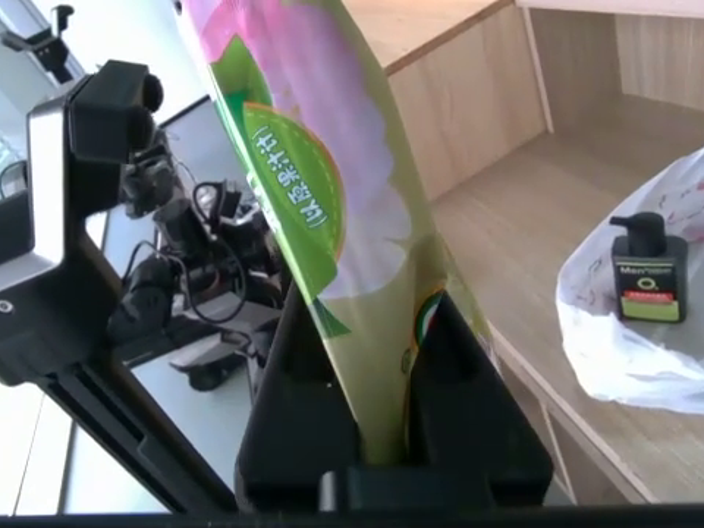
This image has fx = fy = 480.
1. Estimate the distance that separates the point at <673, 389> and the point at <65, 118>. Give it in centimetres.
50.6cm
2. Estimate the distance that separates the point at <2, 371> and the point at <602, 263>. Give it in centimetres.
57.8cm
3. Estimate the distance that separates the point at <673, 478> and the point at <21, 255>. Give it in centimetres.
53.8cm
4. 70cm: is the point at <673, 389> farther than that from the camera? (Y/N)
N
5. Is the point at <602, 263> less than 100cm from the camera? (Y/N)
Y
